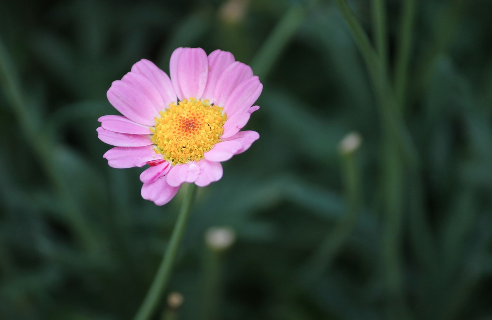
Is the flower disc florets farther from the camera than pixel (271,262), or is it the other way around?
pixel (271,262)
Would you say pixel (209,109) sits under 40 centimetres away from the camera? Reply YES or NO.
YES
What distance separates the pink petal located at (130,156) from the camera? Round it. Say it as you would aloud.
fourteen centimetres
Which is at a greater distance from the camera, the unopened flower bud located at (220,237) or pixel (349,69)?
pixel (349,69)
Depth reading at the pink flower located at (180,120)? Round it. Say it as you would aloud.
fifteen centimetres
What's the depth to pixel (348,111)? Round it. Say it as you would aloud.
twenty-four centimetres
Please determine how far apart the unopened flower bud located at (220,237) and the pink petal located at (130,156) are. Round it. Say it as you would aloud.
four centimetres
